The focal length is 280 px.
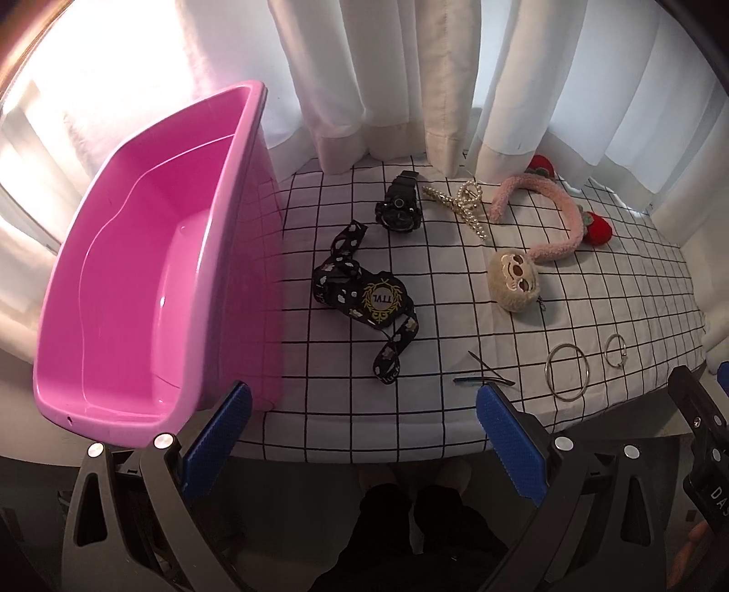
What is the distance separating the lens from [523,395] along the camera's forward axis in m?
0.26

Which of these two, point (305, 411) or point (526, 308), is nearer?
point (305, 411)

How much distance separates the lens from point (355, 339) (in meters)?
0.30

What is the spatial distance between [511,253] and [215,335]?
304mm

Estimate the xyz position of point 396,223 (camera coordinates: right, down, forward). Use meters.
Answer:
(0.039, -0.098, 0.330)

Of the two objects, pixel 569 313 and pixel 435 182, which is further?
pixel 435 182

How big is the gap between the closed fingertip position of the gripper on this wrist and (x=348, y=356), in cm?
16.8

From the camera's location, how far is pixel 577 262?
1.056 feet

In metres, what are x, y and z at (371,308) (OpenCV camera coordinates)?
(0.008, 0.005, 0.310)

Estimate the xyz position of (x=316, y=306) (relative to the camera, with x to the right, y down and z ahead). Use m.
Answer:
(-0.055, 0.003, 0.320)

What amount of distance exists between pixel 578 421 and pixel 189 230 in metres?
0.63

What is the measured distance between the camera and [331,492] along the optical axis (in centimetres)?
87.0

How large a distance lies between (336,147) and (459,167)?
19.7 cm

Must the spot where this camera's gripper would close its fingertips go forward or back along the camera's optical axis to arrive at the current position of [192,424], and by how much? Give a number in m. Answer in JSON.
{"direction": "back", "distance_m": 0.058}

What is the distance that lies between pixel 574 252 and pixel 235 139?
0.45m

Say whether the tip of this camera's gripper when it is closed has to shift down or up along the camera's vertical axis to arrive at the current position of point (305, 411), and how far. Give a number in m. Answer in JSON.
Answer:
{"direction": "down", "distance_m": 0.079}

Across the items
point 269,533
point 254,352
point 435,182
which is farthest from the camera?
point 269,533

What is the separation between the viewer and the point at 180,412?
9.9 centimetres

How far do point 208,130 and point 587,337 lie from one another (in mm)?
563

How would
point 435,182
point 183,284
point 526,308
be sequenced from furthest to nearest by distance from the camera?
point 435,182
point 183,284
point 526,308

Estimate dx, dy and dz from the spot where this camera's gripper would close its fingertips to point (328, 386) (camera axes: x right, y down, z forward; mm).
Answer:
(-37, 53, 154)

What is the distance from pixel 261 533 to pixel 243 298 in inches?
46.33

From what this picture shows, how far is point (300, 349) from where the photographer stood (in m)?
0.30

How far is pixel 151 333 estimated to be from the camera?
0.31 m

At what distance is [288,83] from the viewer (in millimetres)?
273

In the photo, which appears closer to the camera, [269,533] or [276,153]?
[276,153]

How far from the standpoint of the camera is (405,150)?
1.281ft
